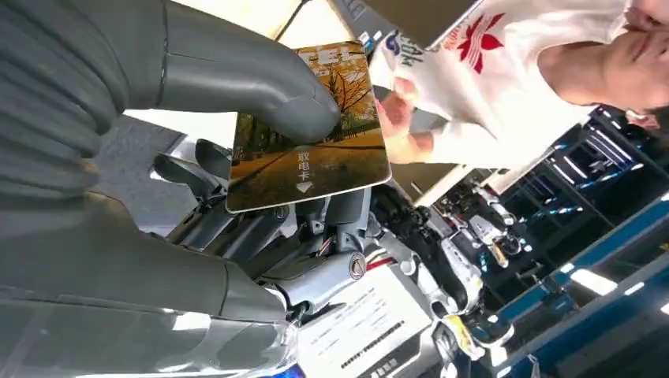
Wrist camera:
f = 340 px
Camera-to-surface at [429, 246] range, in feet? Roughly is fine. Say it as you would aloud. seven feet
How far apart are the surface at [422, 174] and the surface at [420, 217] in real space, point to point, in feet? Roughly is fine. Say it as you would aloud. two feet
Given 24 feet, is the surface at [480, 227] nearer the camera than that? yes
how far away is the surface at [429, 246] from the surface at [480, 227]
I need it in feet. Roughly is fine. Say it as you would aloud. eight feet
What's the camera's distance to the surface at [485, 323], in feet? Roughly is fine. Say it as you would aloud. six feet
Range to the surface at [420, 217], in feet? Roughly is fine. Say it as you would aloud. seven feet
